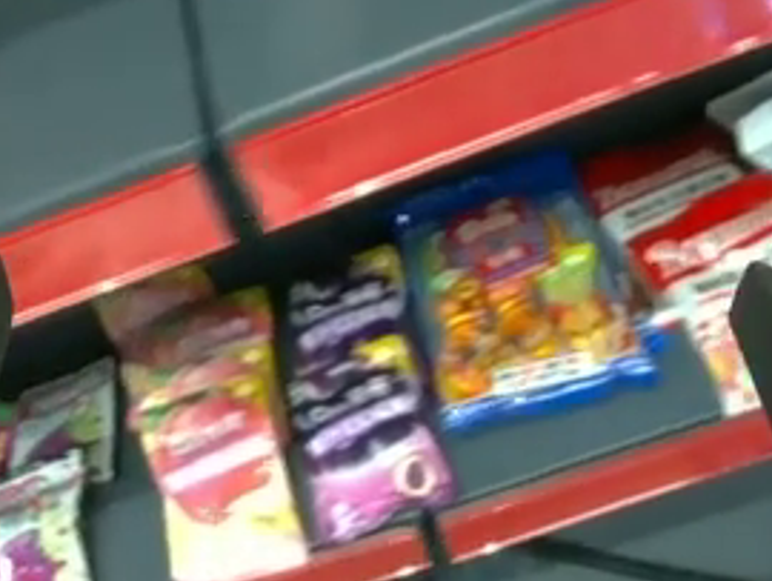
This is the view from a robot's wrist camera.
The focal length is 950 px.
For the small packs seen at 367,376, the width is 12.1 cm.
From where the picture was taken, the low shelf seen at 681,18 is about 36.9 cm away.
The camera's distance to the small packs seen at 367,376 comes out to 78.6 cm.
